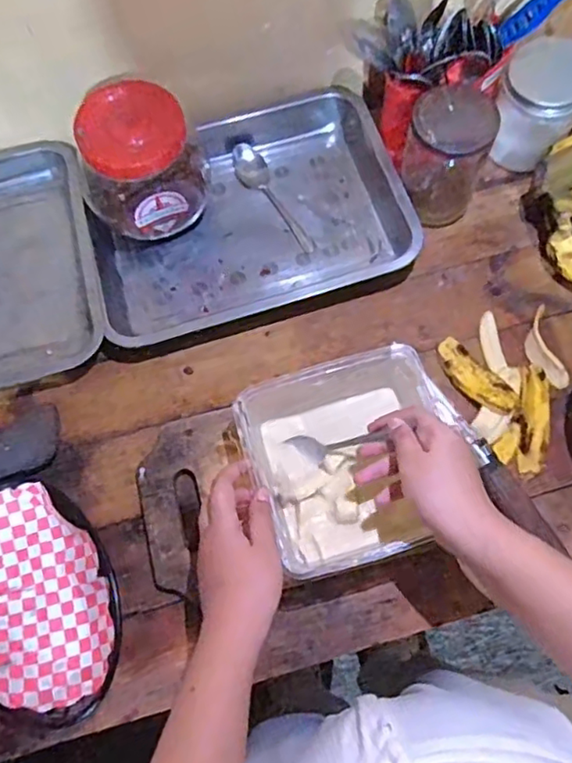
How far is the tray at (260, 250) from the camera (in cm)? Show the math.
Edge pixels: (96, 265), (398, 174)
Real size ~ 35.2 cm
Apparent size = sqrt((398 - 96)**2 + (265 - 174)**2) = 315 px
Focal length ~ 600 px
Distance from the camera = focal length * real size / apparent size = 600 * 35.2 / 315 = 67.0 cm
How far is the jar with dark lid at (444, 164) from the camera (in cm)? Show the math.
Edge pixels: (476, 88), (422, 225)
Real size ~ 15.4 cm
Apparent size = sqrt((476 - 422)**2 + (225 - 88)**2) = 147 px
Distance from the camera = focal length * real size / apparent size = 600 * 15.4 / 147 = 62.9 cm
